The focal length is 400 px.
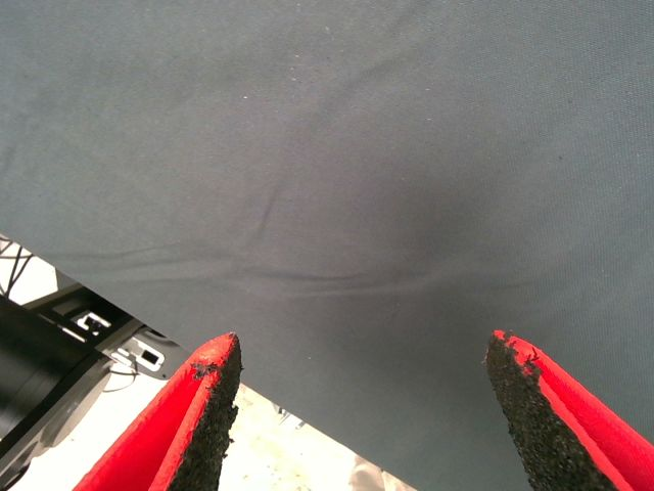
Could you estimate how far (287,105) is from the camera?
0.168m

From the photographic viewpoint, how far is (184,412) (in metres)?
0.071

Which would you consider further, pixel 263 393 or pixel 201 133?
pixel 263 393

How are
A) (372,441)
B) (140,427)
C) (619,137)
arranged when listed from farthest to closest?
(372,441)
(619,137)
(140,427)

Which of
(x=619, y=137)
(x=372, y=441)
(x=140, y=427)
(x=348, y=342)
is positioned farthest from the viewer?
(x=372, y=441)

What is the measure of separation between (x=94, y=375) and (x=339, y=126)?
45.7 cm

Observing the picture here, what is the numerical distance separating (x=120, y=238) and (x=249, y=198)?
0.073 metres

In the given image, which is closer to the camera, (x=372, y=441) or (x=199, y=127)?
(x=199, y=127)

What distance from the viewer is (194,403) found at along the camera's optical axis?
71mm

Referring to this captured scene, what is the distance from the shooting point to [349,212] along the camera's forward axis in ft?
0.599

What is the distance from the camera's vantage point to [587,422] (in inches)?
2.71

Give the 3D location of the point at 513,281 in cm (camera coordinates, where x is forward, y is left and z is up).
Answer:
(18.6, -8.7, -1.4)

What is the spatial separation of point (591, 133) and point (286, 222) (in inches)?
5.34

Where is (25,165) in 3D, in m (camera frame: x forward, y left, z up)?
(0.190, 0.149, 0.043)

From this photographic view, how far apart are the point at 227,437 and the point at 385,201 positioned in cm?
12.2

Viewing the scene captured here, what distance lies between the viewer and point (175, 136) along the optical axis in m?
0.178

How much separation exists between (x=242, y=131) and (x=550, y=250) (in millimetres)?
149

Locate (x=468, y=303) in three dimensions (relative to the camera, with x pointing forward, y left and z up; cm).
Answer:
(19.2, -6.8, -2.5)

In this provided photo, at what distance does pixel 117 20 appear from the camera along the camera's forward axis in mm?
162

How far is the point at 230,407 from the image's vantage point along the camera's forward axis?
8.7 cm

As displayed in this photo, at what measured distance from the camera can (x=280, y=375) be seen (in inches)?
8.65

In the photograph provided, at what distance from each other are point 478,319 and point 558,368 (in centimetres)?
12.1

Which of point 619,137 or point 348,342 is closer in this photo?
point 619,137
